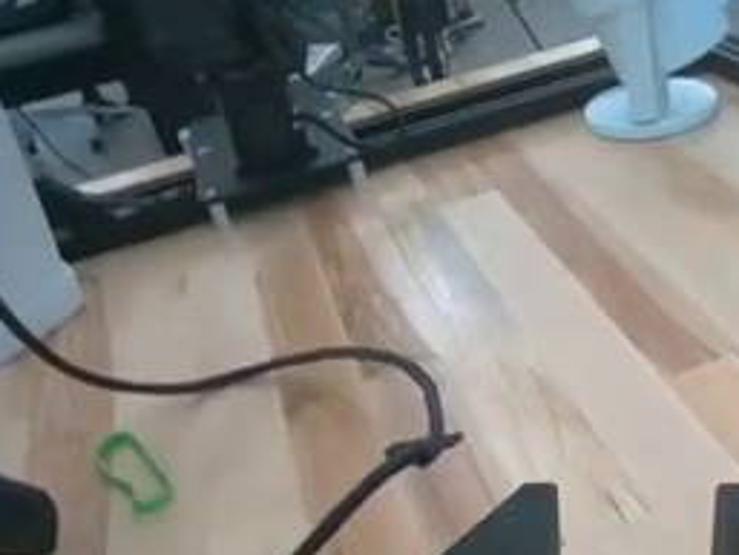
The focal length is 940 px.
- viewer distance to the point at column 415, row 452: 429 millimetres
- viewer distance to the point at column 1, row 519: 374 millimetres
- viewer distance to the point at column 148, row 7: 667 millimetres
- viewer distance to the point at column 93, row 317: 651 millimetres
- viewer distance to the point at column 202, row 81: 720 millimetres
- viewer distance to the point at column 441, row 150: 759 millimetres
